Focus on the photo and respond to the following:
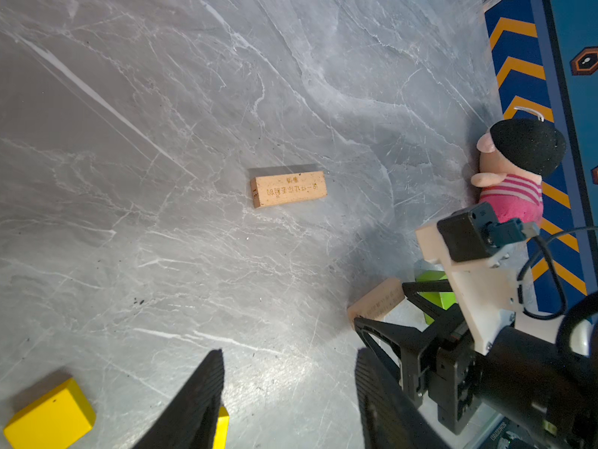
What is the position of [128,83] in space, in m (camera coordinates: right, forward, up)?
(-0.131, 0.187, 0.101)

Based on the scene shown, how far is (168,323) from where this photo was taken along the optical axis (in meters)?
0.189

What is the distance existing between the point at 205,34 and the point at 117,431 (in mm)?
298

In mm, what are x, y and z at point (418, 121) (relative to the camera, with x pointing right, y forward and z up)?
(174, 370, 140)

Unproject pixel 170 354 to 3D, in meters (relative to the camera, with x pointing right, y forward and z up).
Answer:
(-0.097, 0.188, -0.092)

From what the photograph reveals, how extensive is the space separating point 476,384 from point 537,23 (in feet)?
2.256

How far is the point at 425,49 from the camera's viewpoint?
39.6 centimetres

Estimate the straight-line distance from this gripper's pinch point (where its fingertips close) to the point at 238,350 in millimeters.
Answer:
138

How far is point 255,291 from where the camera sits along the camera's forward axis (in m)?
0.225

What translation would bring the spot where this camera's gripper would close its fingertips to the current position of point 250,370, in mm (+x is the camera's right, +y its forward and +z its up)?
(-38, 123, -68)

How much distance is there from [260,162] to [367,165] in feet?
0.466

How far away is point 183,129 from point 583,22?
0.724 metres

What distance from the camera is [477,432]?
388 millimetres

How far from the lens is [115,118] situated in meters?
0.181

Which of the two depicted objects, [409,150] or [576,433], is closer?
[576,433]

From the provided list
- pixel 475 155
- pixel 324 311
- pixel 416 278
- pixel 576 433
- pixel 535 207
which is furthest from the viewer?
pixel 475 155

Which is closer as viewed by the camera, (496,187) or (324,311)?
(324,311)

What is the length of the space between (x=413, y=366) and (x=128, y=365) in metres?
0.204

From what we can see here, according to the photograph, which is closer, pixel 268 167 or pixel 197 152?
pixel 197 152

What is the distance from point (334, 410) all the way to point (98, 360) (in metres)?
0.214

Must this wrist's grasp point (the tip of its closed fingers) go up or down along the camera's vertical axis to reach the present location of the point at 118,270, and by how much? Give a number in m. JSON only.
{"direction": "up", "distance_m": 0.019}

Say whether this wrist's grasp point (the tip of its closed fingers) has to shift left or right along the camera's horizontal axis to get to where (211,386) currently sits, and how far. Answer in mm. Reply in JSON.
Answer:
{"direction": "left", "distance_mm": 24}

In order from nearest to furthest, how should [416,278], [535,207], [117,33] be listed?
1. [117,33]
2. [416,278]
3. [535,207]

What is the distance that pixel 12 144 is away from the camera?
0.498 ft

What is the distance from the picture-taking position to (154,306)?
0.185 metres

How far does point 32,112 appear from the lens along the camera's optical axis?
158mm

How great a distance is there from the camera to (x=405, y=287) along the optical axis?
300 millimetres
